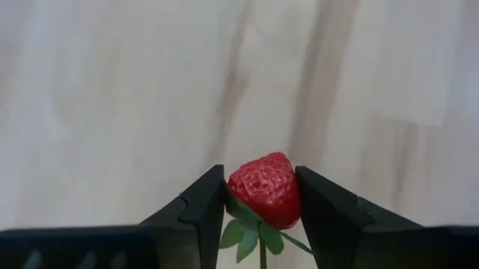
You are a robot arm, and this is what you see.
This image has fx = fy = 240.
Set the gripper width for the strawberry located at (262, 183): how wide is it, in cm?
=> approx. 2.1 cm
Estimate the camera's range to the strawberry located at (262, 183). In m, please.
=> approx. 0.089 m
